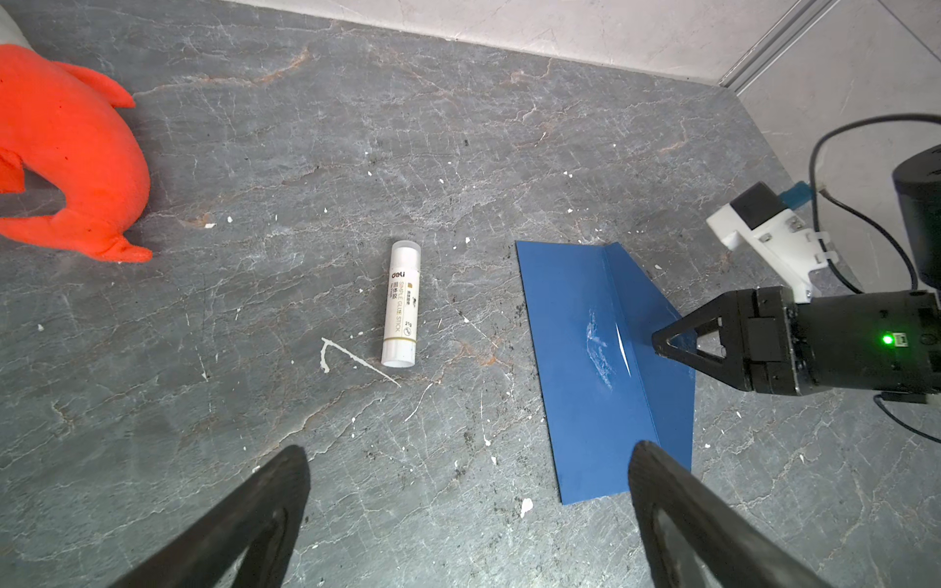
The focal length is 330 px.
distance left right from fingers to the glue stick, in inches? Count right as positive.
Answer: -2.0
the depth at the glue stick, in inches?
Answer: 10.1
